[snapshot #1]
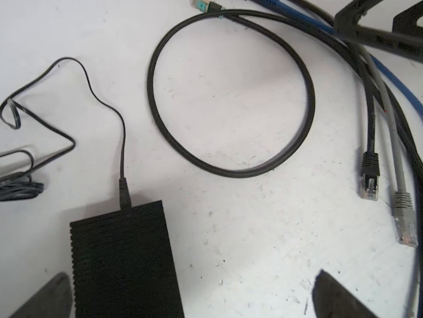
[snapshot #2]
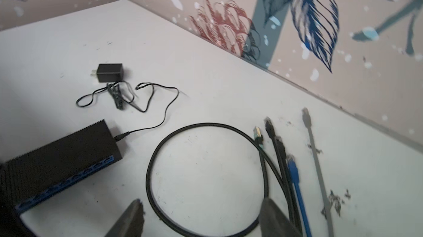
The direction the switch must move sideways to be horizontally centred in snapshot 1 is right.
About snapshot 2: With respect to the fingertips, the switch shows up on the left side of the frame.
